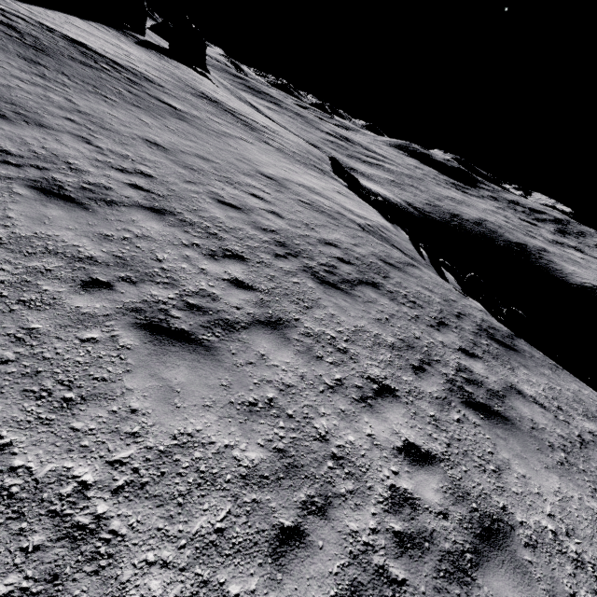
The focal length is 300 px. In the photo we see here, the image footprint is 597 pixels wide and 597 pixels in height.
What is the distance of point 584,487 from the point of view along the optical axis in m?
5.14

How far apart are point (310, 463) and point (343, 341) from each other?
257 cm

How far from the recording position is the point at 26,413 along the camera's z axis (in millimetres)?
2811

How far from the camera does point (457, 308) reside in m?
9.73

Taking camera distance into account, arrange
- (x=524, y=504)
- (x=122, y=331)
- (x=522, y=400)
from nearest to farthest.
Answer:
(x=122, y=331), (x=524, y=504), (x=522, y=400)

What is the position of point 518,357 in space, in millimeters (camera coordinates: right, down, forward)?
(6336, 1708, 8609)

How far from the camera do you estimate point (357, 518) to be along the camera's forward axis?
10.7 feet

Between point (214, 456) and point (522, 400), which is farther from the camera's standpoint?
point (522, 400)

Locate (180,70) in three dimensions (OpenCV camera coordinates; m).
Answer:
(-11.92, -23.04, 30.16)

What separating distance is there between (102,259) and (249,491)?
4175mm

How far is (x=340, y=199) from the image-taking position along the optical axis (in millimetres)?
16438

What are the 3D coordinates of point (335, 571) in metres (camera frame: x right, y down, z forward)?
(0.34, 2.55, 2.79)

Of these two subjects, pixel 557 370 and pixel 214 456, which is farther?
pixel 557 370

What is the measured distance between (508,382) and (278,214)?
8017 millimetres

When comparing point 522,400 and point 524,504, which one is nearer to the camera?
point 524,504

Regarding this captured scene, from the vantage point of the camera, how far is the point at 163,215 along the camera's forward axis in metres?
6.84

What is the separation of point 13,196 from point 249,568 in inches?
264

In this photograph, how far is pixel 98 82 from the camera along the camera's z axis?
44.2 feet

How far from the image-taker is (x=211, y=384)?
3.84 meters

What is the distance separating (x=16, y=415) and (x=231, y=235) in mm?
5434

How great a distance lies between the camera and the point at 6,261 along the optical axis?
4.10 m

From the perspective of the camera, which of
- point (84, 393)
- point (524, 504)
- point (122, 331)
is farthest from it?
point (524, 504)

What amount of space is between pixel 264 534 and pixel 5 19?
78.7 ft
